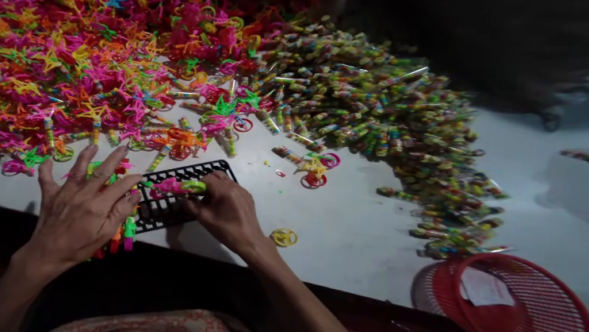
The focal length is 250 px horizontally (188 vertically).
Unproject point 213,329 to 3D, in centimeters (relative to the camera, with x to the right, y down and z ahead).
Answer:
(-9.3, 27.8, 32.3)

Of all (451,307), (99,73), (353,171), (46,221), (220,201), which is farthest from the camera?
(353,171)

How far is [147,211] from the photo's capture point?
30.7 cm

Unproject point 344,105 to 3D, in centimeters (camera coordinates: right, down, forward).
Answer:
(7.1, -12.9, 50.1)

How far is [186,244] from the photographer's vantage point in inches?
12.51

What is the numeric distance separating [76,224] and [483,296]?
1.682ft

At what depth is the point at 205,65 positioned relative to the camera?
450 mm

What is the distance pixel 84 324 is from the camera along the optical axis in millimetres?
249

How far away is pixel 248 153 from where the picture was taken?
42.2 cm

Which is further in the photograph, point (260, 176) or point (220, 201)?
point (260, 176)

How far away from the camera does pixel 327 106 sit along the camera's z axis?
49.6 centimetres

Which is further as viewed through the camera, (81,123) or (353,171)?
(353,171)

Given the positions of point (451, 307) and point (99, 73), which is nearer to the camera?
point (99, 73)

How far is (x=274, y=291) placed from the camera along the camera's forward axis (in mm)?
281

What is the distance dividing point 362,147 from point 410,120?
0.084 m

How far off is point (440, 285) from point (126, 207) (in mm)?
414

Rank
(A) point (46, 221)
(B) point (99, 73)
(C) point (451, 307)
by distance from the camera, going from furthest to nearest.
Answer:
(C) point (451, 307)
(B) point (99, 73)
(A) point (46, 221)

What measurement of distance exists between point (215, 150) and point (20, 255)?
12.19 inches

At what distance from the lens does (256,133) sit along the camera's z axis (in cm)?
44.7

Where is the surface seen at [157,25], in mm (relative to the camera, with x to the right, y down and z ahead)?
(-233, -362, 427)

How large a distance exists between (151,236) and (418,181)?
41.2 centimetres

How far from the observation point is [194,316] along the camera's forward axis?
1.052 feet

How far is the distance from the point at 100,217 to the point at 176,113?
279 millimetres
